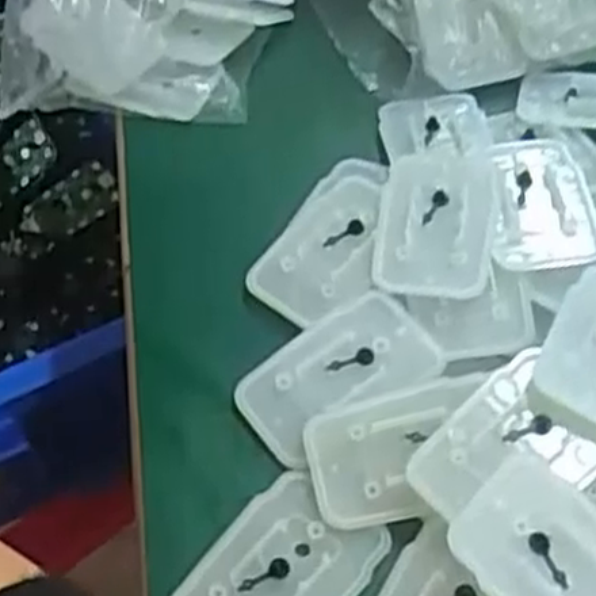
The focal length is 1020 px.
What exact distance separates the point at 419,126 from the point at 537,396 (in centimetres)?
15.0

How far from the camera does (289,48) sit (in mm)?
475

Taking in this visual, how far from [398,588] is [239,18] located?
27.1cm

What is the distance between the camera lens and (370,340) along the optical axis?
1.194 ft

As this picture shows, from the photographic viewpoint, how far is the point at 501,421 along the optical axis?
333 mm

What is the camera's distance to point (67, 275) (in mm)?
564

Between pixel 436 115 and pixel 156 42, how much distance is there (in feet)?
0.429

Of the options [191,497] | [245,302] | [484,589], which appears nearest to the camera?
[484,589]

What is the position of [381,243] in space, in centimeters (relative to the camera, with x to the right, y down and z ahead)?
(3.1, -2.1, 38.5)

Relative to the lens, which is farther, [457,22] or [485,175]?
[457,22]

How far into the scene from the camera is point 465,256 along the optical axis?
1.233 feet

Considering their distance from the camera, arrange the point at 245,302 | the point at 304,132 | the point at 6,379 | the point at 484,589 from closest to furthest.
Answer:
the point at 484,589 → the point at 245,302 → the point at 304,132 → the point at 6,379

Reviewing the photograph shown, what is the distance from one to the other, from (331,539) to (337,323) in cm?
8.0

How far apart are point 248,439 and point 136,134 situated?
163mm

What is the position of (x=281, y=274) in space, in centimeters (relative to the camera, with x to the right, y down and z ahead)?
(-0.6, -0.9, 38.8)

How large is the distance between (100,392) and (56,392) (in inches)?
0.90

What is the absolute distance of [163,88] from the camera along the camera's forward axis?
45.4 cm

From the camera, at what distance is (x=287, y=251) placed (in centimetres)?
39.3

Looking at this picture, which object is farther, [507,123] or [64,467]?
[64,467]

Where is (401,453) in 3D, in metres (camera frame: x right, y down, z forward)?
(0.034, 0.051, 0.336)

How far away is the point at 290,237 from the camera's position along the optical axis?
0.398m

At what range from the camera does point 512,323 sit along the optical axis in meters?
0.361

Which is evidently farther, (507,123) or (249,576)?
(507,123)
